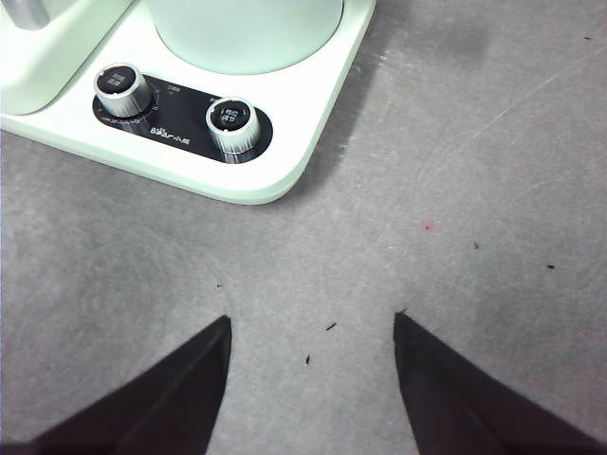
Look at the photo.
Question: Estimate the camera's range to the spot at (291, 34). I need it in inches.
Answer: 12.0

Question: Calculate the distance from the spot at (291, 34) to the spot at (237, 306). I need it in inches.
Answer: 7.8

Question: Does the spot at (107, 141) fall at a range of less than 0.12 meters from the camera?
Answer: nope

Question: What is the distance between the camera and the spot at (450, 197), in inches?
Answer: 13.4

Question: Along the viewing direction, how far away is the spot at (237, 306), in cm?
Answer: 30.5

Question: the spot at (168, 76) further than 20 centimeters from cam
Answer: yep

